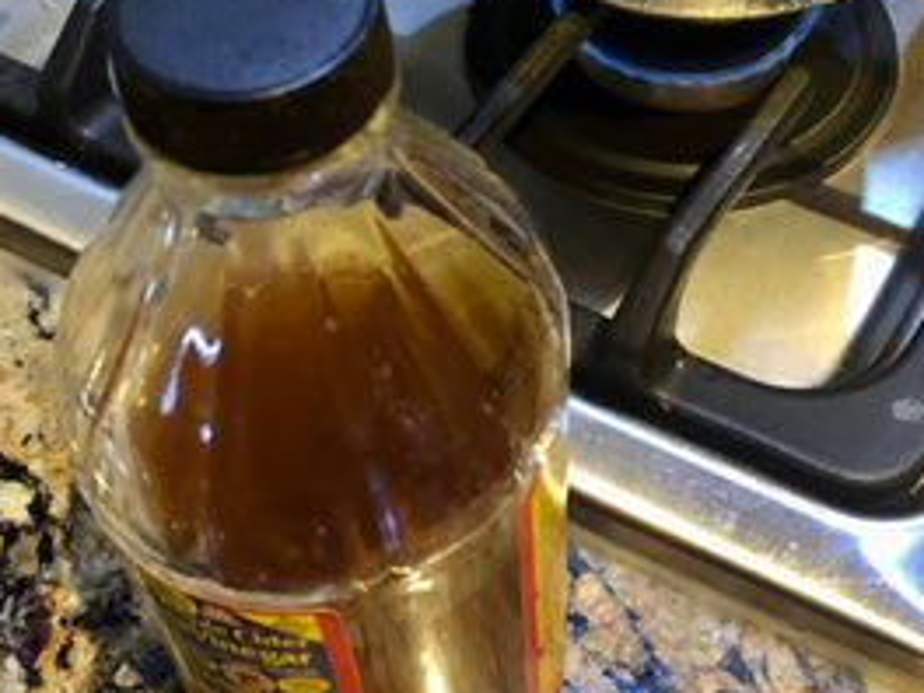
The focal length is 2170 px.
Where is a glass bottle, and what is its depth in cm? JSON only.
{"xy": [320, 397], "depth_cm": 38.9}
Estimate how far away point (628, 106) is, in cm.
58.2
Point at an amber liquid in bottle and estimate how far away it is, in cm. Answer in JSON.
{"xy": [362, 495], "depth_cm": 39.5}
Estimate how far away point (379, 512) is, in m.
0.396
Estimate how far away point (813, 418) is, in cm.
49.5
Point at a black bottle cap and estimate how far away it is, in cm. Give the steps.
Location: (250, 47)
Edges: (113, 61), (386, 29)
Span in pixels = √((386 − 113)² + (61 − 29)²) = 275 px
Physical span ≈ 4.3 cm
Depth = focal length × physical span / span in pixels = 2170 × 4.3 / 275 = 33.9 cm
